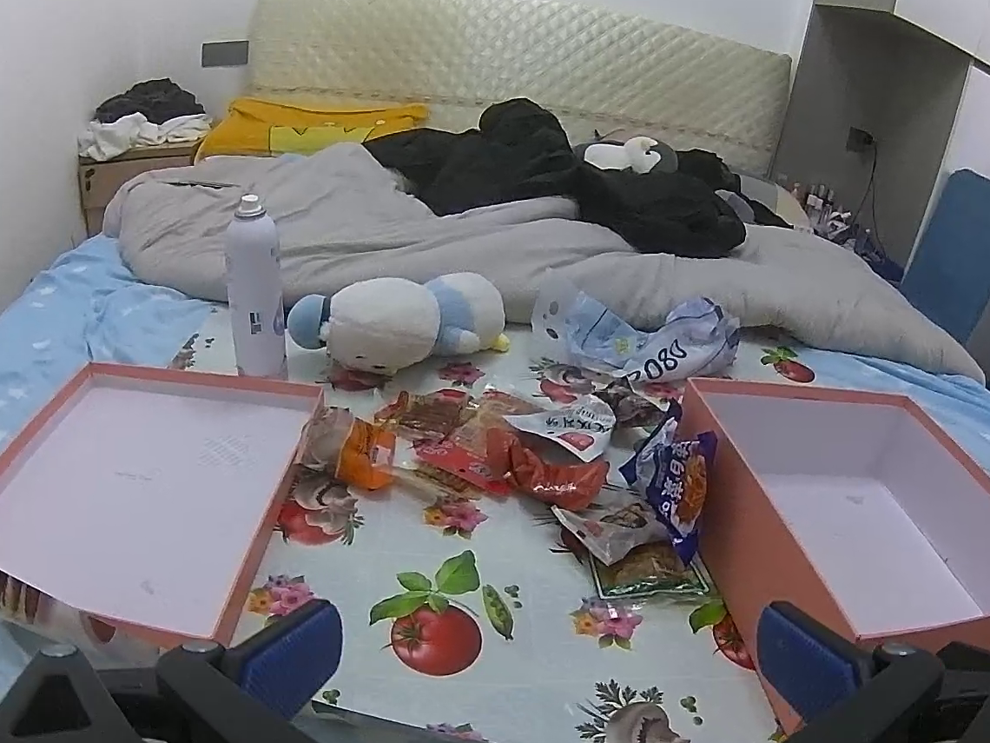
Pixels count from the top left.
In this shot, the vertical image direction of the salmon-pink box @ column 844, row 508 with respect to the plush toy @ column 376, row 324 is down.
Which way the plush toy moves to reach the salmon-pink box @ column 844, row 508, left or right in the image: right.
